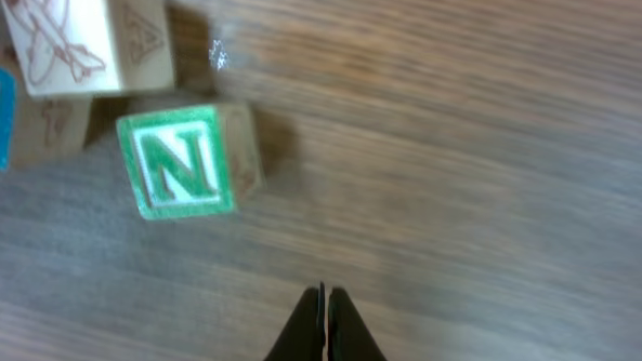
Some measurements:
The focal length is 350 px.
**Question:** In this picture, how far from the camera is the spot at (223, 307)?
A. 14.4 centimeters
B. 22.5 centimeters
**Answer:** A

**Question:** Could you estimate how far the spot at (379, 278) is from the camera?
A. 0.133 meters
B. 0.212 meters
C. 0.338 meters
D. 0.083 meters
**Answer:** A

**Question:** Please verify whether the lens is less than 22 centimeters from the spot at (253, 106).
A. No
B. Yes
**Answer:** B

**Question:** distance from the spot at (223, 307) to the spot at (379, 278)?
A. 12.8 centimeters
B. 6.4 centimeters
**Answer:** B

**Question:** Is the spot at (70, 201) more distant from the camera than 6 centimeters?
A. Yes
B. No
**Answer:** A

